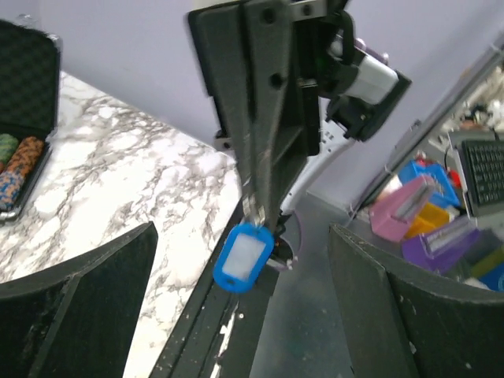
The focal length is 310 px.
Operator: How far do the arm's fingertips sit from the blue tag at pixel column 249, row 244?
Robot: 0.8 cm.
